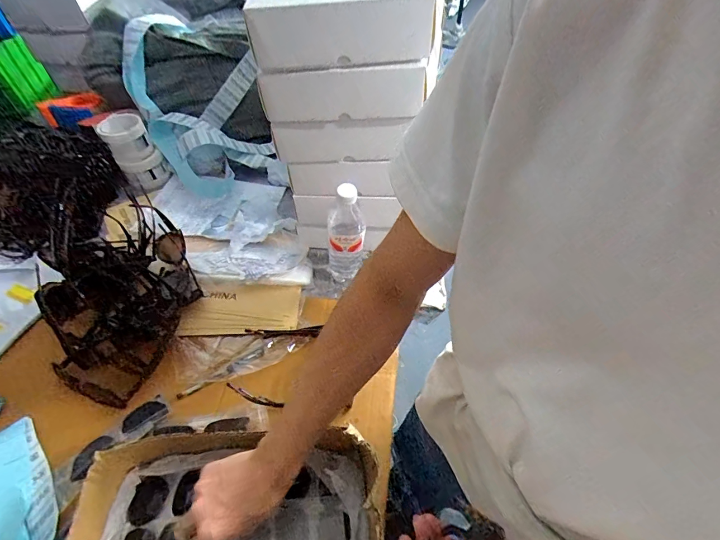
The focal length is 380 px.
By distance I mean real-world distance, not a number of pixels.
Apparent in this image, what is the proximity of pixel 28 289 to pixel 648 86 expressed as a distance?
90.9 cm

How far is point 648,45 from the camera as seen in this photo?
0.577ft

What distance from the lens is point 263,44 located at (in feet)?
1.726

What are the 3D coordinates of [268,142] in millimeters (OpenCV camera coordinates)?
(-237, -331, 985)

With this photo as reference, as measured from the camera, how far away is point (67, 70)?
106.9 cm

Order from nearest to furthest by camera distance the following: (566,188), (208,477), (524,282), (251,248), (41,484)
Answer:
(566,188), (524,282), (208,477), (41,484), (251,248)

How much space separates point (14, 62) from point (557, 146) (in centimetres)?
184.1

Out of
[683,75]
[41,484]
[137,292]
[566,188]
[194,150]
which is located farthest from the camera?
[194,150]

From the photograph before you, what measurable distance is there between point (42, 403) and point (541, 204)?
0.766 m

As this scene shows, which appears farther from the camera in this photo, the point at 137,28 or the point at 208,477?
the point at 137,28

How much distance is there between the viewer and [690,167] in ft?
0.558

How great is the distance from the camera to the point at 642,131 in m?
0.183

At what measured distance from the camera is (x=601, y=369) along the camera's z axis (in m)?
0.246

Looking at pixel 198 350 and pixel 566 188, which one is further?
pixel 198 350

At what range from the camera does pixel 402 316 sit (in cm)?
39.4

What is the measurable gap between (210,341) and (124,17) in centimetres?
82.7

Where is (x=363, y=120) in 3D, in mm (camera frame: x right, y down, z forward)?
(5, -222, 564)

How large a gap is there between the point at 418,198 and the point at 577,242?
127 mm

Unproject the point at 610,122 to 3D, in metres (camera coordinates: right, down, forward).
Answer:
(0.127, -0.075, 0.193)

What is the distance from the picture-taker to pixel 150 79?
91.1 centimetres

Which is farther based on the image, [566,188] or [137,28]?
[137,28]

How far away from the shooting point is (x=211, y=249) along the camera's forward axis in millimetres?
774

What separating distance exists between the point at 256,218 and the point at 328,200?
19.0 cm
